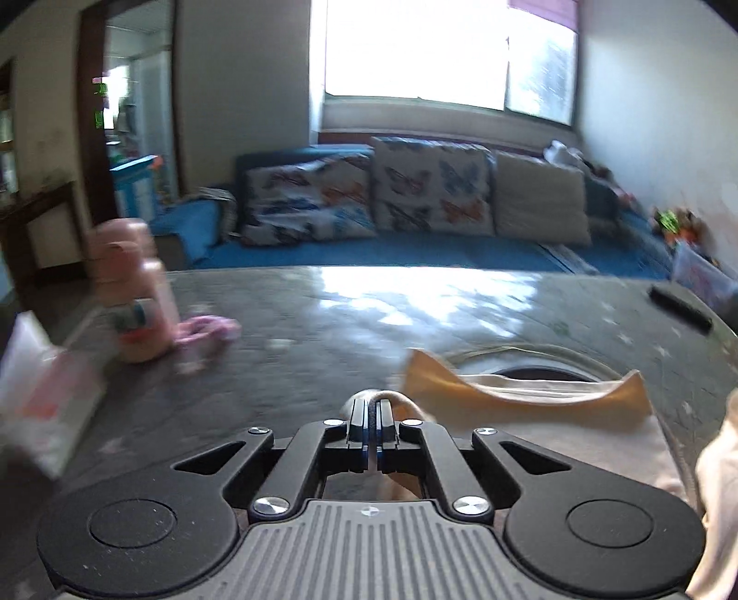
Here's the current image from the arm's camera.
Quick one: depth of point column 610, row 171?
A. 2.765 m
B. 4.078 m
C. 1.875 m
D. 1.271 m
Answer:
C
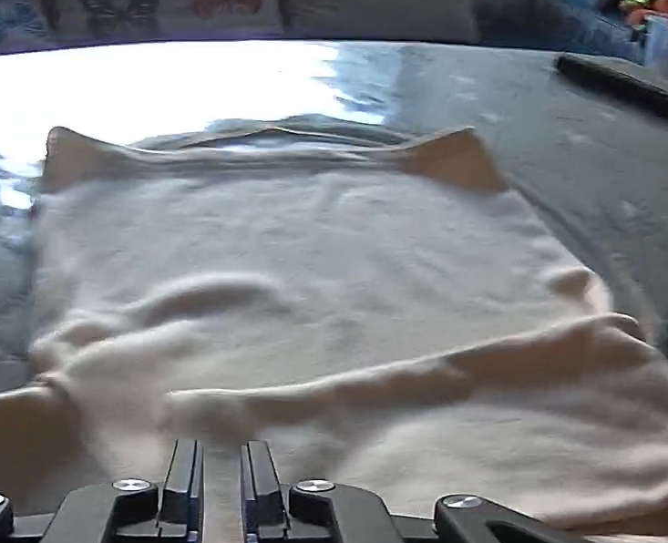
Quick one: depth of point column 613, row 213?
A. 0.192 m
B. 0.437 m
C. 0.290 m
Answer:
B
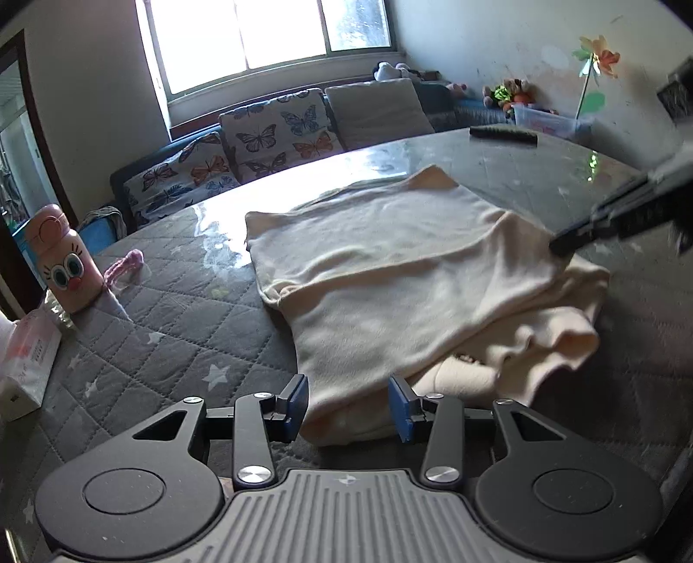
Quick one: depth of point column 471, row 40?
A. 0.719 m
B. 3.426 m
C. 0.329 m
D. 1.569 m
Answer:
D
